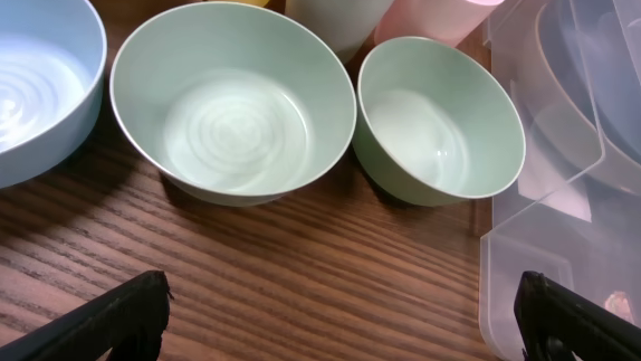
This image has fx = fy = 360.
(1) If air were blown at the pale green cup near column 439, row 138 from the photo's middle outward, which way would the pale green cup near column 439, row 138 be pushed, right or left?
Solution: right
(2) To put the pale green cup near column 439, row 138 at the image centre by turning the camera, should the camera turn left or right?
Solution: right
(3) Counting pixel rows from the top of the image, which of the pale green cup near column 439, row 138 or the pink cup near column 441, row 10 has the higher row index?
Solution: the pale green cup
